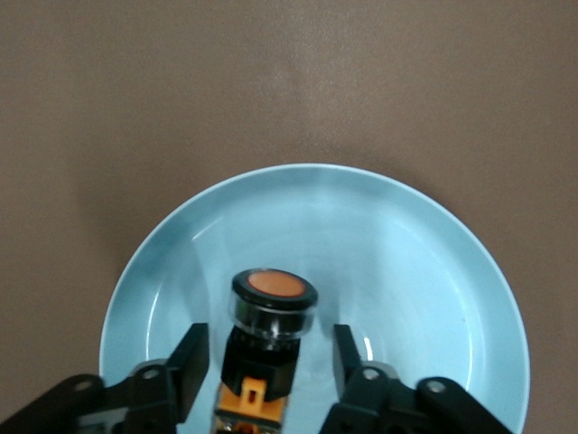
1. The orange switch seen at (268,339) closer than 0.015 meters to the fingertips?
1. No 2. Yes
1.
